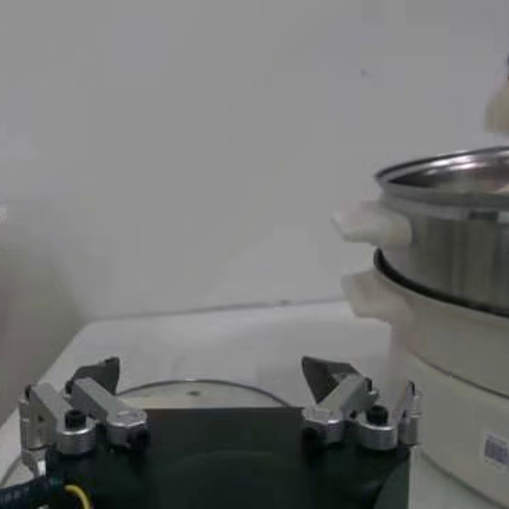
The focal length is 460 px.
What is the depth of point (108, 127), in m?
0.67
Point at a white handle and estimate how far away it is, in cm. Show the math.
Pixel: (369, 223)
Edge pixels: (335, 224), (410, 224)
Span in pixels = 410 - 335 = 75 px
Physical span ≈ 5.3 cm
Depth = focal length * physical span / span in pixels = 460 * 5.3 / 75 = 32.5 cm
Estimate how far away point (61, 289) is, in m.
0.75
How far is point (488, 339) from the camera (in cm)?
27.4
